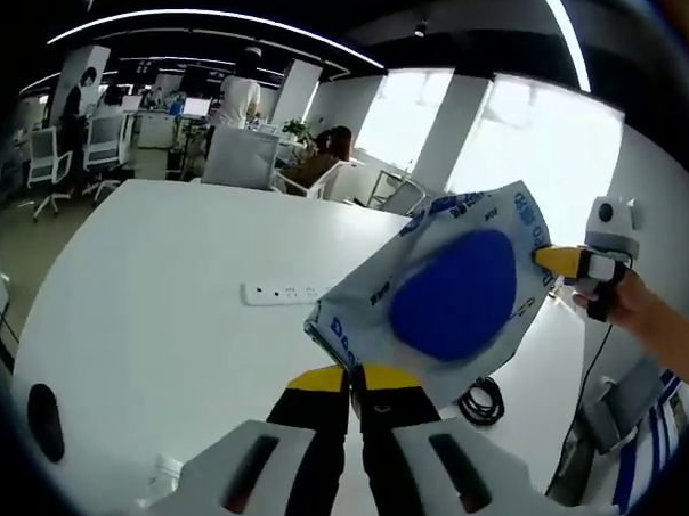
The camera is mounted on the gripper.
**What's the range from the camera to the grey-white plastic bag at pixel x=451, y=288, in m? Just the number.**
0.144

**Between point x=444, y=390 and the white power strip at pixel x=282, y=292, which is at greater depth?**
white power strip at pixel x=282, y=292

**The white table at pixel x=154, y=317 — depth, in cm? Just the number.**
26.6

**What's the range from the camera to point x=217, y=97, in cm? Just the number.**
220.0

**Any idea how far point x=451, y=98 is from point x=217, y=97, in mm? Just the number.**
3044

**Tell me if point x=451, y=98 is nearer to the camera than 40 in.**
no

